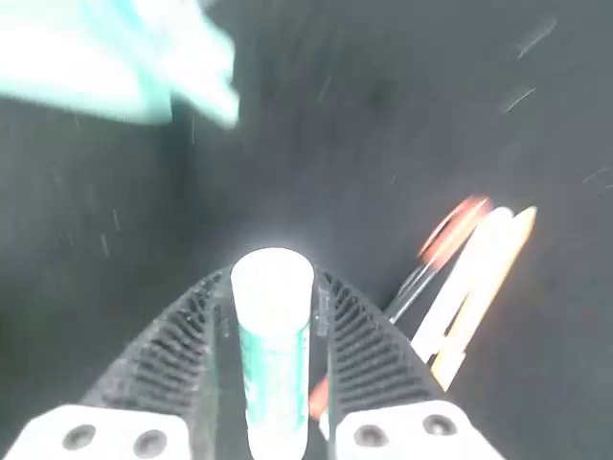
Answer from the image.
Estimate the distance between the camera and the spot at pixel x=526, y=380. In centimetres, please. Roughly is fine. Just the number. Answer: 24
Estimate the real-world distance between the spot at pixel x=449, y=118 and the spot at pixel x=192, y=178. In centimetres, please. Roughly is fine. Just the number. Answer: 14
Say the depth of the spot at pixel x=456, y=95. In centimetres, please. Roughly is fine. Just the number. Answer: 23
